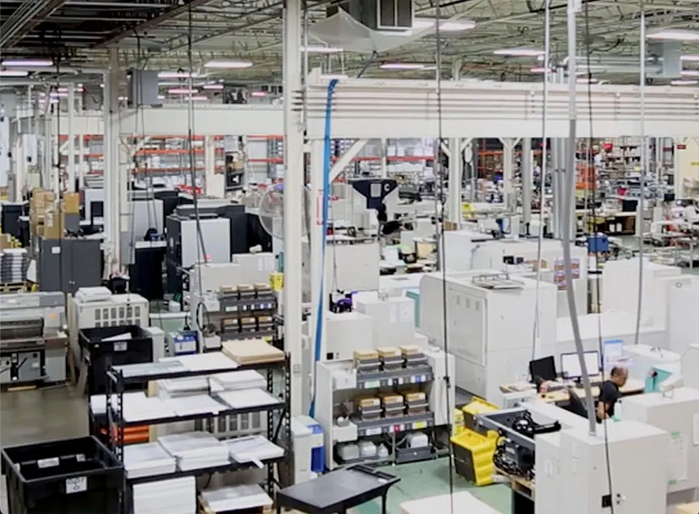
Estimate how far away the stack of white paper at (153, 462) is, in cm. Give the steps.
Edge pixels: (124, 466), (175, 458)
Physical span ≈ 36.6 cm
Span in pixels = √((175 − 124)² + (466 − 458)²) = 52 px
Focal length ≈ 970 px
Depth = focal length × physical span / span in pixels = 970 × 36.6 / 52 = 682.7 cm
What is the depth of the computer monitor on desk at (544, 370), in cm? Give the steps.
Edge pixels: (528, 371), (555, 367)
Physical span ≈ 27.3 cm
Span in pixels = √((555 − 528)² + (371 − 367)²) = 27 px
Depth = focal length × physical span / span in pixels = 970 × 27.3 / 27 = 980.8 cm
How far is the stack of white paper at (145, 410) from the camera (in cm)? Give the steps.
Edge pixels: (122, 410), (174, 412)
Physical span ≈ 37.6 cm
Span in pixels = √((174 − 122)² + (412 − 410)²) = 52 px
Depth = focal length × physical span / span in pixels = 970 × 37.6 / 52 = 701.4 cm
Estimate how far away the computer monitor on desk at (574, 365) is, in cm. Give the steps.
Edge pixels: (560, 365), (600, 365)
Physical span ≈ 39.6 cm
Span in pixels = 600 − 560 = 40 px
Depth = focal length × physical span / span in pixels = 970 × 39.6 / 40 = 960.3 cm
